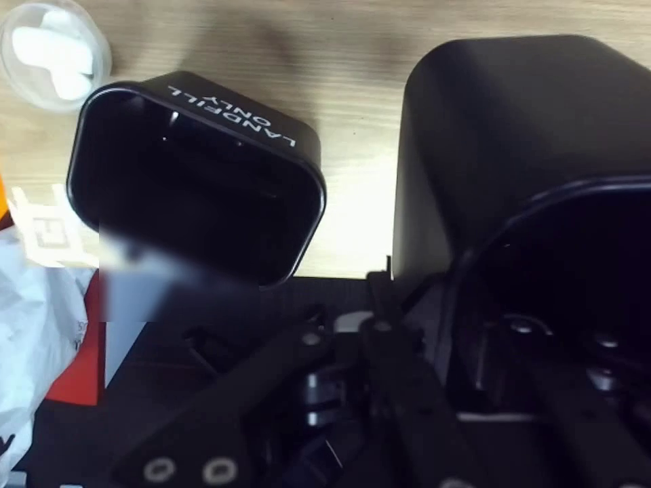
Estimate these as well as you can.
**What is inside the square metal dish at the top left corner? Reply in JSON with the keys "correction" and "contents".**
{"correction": "the dish is round and clear, not square metal", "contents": "white pieces"}

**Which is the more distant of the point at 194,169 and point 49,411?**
As for the point at 194,169 and point 49,411, the farther away is point 49,411.

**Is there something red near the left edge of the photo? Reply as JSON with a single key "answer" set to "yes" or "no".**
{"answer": "yes"}

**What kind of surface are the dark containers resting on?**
a light wooden surface

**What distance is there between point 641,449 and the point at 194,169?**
Going straight from point 641,449 to the point at 194,169 covers 51.0 cm.

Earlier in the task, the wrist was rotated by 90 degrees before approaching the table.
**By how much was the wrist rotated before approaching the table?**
90 degrees

